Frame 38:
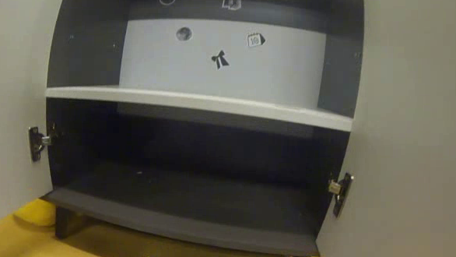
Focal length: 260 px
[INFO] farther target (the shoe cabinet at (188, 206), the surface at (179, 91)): The surface at (179, 91).
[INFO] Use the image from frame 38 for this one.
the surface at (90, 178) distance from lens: 16.2 inches.
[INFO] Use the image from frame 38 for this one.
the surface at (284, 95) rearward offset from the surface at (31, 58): 11.2 inches.
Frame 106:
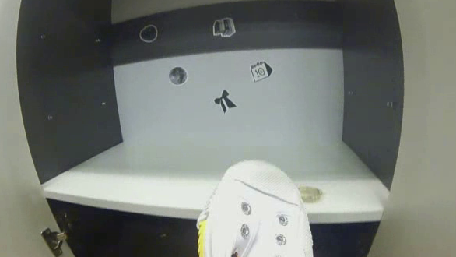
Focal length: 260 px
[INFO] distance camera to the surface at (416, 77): 5.9 inches.
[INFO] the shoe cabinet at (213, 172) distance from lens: 13.5 inches.
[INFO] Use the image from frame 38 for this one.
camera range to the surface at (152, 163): 21.8 inches.
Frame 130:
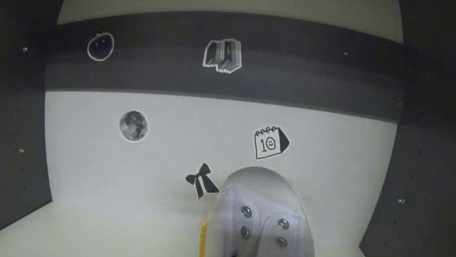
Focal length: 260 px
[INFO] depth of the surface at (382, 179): 10.7 inches.
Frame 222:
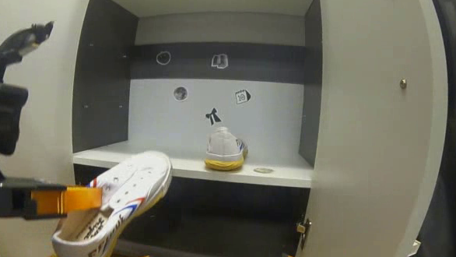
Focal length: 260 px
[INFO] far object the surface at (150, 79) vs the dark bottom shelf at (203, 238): The surface at (150, 79).
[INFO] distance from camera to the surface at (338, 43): 11.4 inches.
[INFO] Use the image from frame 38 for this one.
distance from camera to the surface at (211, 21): 21.1 inches.
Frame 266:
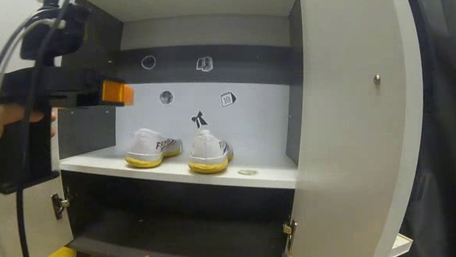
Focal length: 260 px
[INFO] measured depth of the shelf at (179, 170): 16.3 inches.
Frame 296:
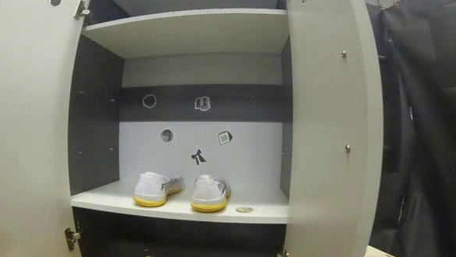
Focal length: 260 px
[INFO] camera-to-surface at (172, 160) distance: 27.5 inches.
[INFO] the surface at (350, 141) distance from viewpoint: 7.5 inches.
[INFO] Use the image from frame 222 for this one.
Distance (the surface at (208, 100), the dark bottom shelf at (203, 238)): 15.4 inches.
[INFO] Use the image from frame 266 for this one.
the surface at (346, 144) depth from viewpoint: 8.1 inches.
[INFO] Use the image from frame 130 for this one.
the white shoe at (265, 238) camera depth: 5.8 inches.
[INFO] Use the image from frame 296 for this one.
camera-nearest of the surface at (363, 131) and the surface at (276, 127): The surface at (363, 131).
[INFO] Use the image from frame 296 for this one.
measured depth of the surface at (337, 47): 8.5 inches.
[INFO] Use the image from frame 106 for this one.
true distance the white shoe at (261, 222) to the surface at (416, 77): 6.8 inches.
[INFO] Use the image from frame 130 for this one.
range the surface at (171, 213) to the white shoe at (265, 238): 7.3 inches.
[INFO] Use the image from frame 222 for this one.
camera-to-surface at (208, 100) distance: 26.0 inches.
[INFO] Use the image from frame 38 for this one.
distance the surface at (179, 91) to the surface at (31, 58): 13.9 inches.
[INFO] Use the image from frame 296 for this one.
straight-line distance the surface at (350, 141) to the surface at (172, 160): 22.8 inches.
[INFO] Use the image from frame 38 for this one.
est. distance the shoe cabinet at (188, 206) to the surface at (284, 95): 13.8 inches.
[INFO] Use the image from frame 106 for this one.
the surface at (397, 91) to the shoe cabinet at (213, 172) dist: 10.4 inches.
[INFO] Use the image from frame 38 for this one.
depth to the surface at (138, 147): 22.9 inches.
